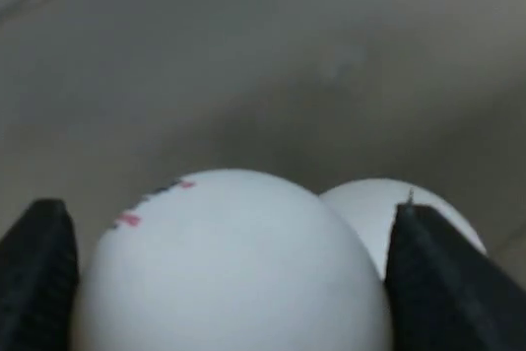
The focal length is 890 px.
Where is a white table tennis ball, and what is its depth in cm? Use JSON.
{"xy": [232, 302], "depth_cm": 9.8}
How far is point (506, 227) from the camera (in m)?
0.198
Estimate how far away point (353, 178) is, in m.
0.195
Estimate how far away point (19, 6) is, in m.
0.195
